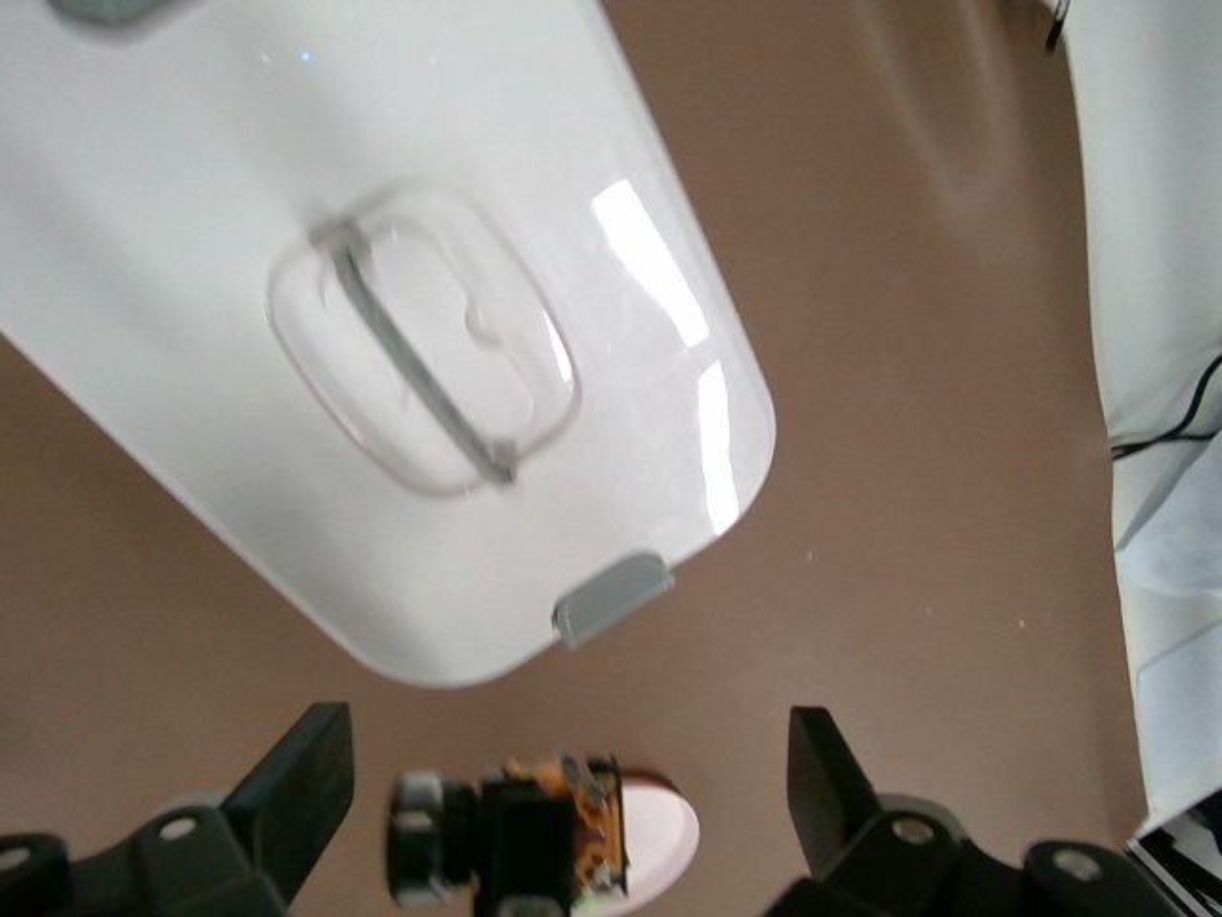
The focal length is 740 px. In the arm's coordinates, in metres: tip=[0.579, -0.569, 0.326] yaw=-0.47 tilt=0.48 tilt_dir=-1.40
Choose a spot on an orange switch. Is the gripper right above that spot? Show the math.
Orange switch: at (596, 830)
Going straight down, the gripper lands at: (467, 434)
Offset right in the picture ≈ 0.019 m
Offset up in the picture ≈ -0.103 m
Picture right, in the arm's axes = (cos(yaw), sin(yaw)) = (cos(-0.47), sin(-0.47)) = (0.892, -0.453)
Picture up, in the arm's axes = (-sin(yaw), cos(yaw)) = (0.453, 0.892)
Move = offset right × picture right + offset up × picture up = 0.019 × (0.892, -0.453) + (-0.103) × (0.453, 0.892) = (-0.030, -0.100) m
Target = tip + move = (0.579, -0.569) + (-0.030, -0.100) = (0.549, -0.669) m
Length of the move = √((-0.030)² + (-0.100)²) = 0.104 m
Lined up (within 0.02 m)? 0.104 ≥ 0.02, so no
